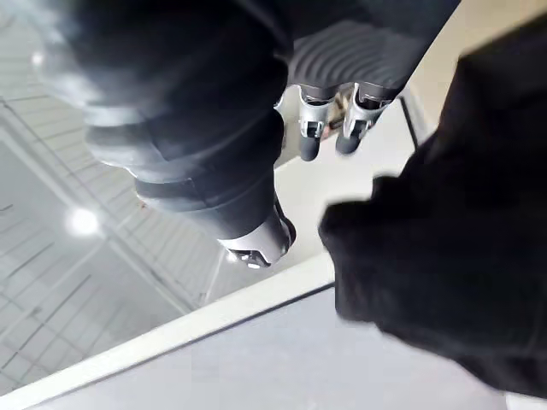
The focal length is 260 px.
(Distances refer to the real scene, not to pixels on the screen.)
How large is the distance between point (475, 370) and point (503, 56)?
0.085 metres

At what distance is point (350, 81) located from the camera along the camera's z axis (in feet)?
0.339

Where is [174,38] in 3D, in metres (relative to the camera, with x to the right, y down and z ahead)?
(-0.015, -0.027, 0.041)

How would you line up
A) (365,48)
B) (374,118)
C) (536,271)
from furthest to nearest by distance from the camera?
1. (374,118)
2. (365,48)
3. (536,271)

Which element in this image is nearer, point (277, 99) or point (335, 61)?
point (277, 99)

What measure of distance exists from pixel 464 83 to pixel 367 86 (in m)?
0.059

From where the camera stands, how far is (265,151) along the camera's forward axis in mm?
60

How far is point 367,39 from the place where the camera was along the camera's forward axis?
72 mm

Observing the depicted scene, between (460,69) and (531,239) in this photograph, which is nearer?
(531,239)

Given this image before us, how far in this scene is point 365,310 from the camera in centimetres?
7.7

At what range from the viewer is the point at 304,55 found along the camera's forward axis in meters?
0.081

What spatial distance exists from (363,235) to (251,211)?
0.032 metres

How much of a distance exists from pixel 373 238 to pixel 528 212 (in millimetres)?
33

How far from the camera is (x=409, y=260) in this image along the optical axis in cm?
6.6

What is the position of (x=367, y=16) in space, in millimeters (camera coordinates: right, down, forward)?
(23, -46, 60)

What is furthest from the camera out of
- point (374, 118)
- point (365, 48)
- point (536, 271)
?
point (374, 118)

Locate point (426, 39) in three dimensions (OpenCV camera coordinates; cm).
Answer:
(5.6, -6.1, 9.1)

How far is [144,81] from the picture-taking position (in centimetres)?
4.2

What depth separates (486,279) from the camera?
5.8 centimetres

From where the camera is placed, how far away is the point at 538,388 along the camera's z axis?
88 millimetres

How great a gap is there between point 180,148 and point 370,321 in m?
0.070
